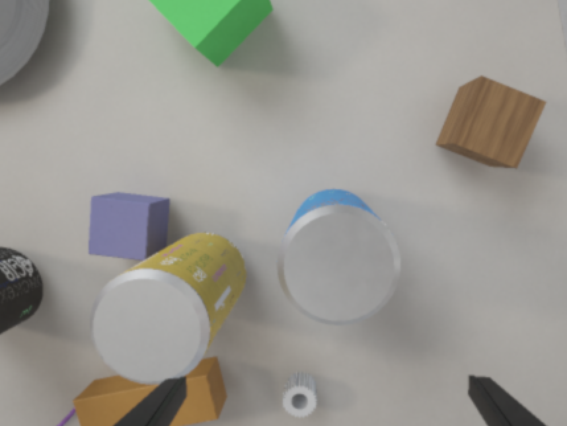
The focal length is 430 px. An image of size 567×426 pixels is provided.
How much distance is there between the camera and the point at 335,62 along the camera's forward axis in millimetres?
329

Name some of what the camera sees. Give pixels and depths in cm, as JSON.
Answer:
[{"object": "cube", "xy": [491, 123], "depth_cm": 27.9}, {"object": "block", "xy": [124, 394], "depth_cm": 34.3}, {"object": "can", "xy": [168, 308], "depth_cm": 23.6}, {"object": "gear", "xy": [300, 401], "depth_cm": 35.5}]

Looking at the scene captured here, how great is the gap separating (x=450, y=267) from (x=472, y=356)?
0.258 feet

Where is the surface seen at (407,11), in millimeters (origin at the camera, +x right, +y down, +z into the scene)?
(94, -151, 319)

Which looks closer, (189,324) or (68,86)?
(189,324)

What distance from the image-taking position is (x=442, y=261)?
341 mm

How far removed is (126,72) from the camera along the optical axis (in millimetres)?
345

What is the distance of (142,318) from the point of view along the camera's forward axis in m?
0.24

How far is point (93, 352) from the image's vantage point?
1.239ft

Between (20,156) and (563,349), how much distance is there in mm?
467

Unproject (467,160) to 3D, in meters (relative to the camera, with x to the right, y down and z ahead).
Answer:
(0.144, -0.041, 0.329)

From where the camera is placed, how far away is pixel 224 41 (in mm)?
306

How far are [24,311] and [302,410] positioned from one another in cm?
22.9

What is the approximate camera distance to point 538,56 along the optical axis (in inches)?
12.37

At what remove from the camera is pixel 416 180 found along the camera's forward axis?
1.097 ft

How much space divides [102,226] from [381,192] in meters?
0.21
